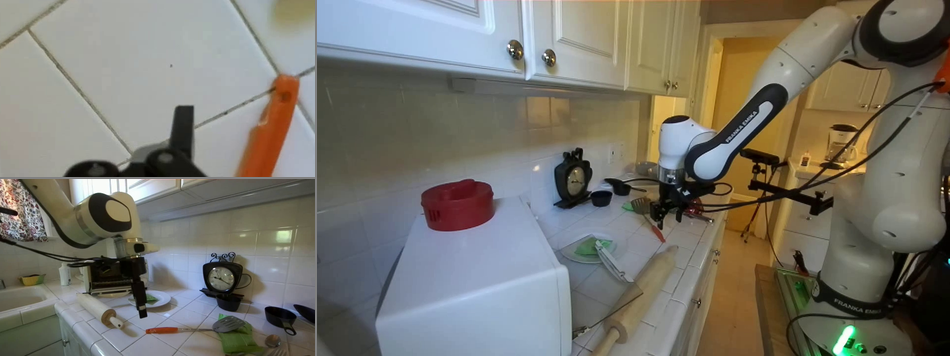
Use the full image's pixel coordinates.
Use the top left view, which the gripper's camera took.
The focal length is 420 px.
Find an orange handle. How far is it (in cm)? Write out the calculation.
Location: (267, 143)
Edge pixels: (249, 132), (283, 144)
Span in pixels = √((283 − 249)² + (144 − 132)²) = 36 px
True span ≈ 2.1 cm
Depth = focal length × true span / span in pixels = 420 × 2.1 / 36 = 24.5 cm
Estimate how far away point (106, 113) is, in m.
0.265
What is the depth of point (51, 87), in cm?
26.3
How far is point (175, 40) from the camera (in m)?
0.234
